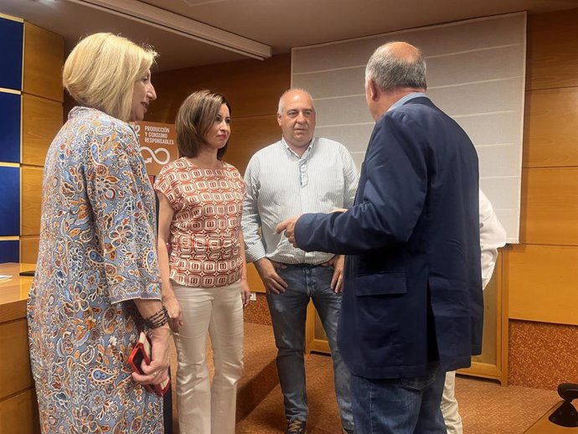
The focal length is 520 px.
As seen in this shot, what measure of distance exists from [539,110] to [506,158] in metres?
0.34

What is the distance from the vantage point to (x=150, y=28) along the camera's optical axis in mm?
3275

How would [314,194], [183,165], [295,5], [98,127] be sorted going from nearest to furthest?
[98,127] → [183,165] → [314,194] → [295,5]

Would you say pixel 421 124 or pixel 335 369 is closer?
pixel 421 124

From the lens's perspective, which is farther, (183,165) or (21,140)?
(21,140)

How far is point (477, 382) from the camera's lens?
3.15 m

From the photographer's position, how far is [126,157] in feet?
3.56

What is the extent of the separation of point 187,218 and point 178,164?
0.20m

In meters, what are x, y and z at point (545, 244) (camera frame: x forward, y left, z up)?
(3.00, -1.48, -0.16)

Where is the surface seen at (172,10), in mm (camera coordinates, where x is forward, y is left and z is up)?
(3033, 682, 1205)

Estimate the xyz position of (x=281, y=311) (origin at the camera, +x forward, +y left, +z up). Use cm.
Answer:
(223, 3, -41)

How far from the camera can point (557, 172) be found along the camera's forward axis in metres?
2.96

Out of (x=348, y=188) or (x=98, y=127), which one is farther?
(x=348, y=188)

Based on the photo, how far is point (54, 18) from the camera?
3.16m

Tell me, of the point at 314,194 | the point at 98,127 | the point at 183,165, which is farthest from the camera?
the point at 314,194

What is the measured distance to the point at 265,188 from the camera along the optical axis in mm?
2273

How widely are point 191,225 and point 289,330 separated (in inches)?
28.2

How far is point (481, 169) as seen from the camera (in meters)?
3.09

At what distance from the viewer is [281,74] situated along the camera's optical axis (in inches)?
149

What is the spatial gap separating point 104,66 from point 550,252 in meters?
2.70

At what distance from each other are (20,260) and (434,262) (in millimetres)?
2986

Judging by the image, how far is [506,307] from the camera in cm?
309

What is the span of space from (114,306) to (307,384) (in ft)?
6.99
